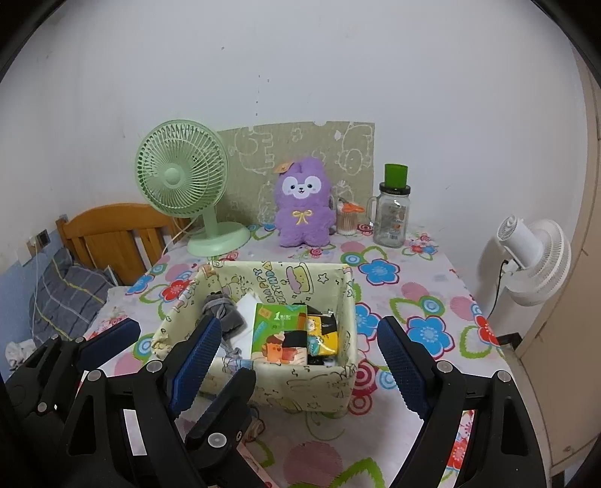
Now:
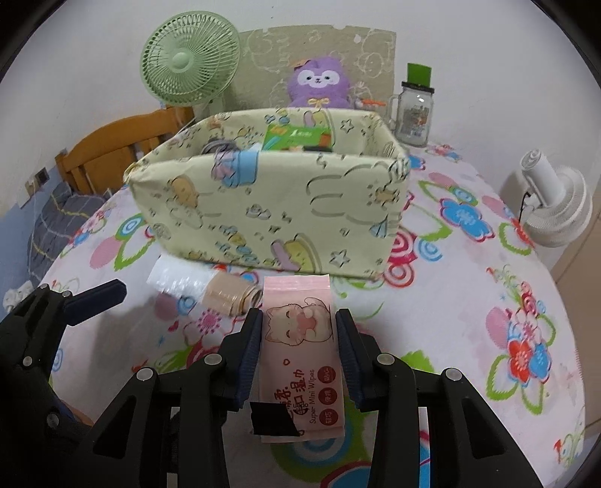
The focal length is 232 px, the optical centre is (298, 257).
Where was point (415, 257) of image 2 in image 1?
[375, 388]
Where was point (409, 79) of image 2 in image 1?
[386, 183]
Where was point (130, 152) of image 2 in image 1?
[129, 236]
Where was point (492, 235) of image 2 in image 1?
[452, 347]
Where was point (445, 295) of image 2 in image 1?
[395, 416]
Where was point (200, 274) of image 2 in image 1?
hidden
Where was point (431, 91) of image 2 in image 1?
[407, 192]
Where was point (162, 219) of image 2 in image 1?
hidden
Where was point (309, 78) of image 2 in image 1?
[293, 187]
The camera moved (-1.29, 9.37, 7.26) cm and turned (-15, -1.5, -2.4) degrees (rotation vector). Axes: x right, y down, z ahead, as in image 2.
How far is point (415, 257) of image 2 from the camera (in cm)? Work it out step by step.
Match in image 1: (375, 388)
Lens distortion: too large to triangulate
Estimated depth ≈ 19.0 cm
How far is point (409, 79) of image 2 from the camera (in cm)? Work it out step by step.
Match in image 1: (386, 183)
Lens distortion: too large to triangulate
Estimated depth ≈ 32.6 cm
